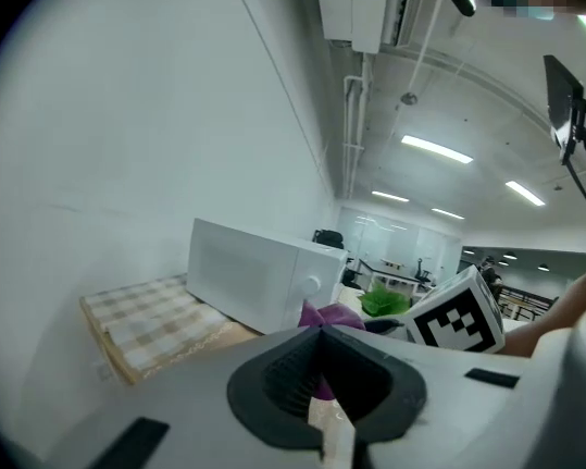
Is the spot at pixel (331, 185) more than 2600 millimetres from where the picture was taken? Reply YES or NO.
YES
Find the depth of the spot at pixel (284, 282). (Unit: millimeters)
361
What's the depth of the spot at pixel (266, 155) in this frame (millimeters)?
1241
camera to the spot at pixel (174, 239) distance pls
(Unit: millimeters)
688
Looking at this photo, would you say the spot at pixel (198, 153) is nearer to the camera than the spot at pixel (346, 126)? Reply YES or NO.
YES
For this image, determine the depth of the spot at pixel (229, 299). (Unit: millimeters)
423
